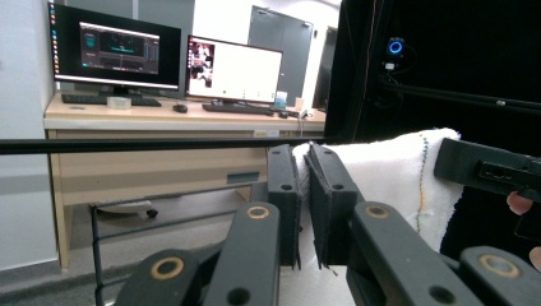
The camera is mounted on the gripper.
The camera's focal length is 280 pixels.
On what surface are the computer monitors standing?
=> The monitors are standing on a light wooden desk.
depth of the wooden desk at 160,125
In m, please. Tell me briefly.
=> Close to 1.28 meters.
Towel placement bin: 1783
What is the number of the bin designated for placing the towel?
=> The designated towel placement bin is number 1783.
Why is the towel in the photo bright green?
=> The towel is white, not green.
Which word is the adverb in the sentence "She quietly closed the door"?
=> The adverb is "quietly".
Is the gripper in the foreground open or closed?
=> Closed, or very nearly so.
Of the spot at pixel 447,191 and the spot at pixel 419,109, which has the smaller depth? Tell me briefly.
=> The spot at pixel 447,191, it seems.
Is the gap between the camera and the keyboard at 83,98 smaller than 0.69 meters?
=> no
